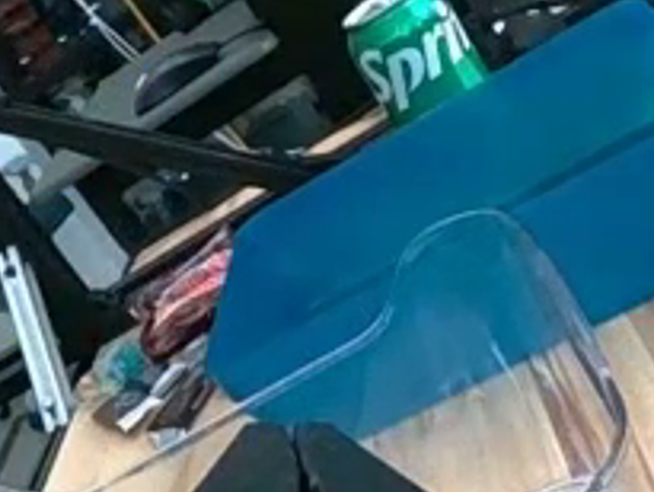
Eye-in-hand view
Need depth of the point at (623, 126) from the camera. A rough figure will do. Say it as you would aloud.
five hundred seventy-eight millimetres
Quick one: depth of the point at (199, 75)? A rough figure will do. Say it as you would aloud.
one thousand two hundred thirty-two millimetres
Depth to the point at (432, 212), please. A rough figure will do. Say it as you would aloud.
six hundred five millimetres
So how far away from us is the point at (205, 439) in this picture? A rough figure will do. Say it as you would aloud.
five hundred sixty-five millimetres
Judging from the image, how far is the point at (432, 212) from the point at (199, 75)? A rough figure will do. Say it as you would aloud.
six hundred eighty-seven millimetres
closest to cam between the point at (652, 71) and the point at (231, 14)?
the point at (652, 71)
